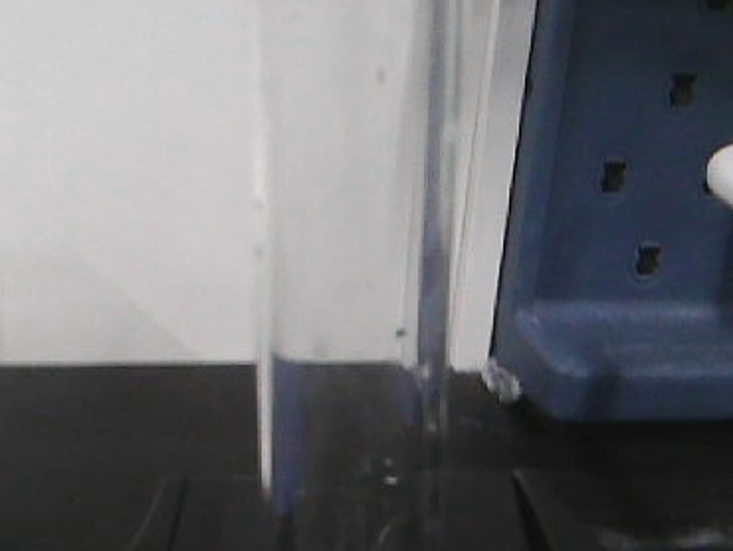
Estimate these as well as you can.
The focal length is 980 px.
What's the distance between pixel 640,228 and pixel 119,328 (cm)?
35.1 centimetres.
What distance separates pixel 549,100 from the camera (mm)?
609 millimetres.
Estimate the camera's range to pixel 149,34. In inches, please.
22.9 inches.
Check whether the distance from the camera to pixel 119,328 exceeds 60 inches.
No.
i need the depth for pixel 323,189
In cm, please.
8.7 centimetres.
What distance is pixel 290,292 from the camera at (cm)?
9.0 centimetres.
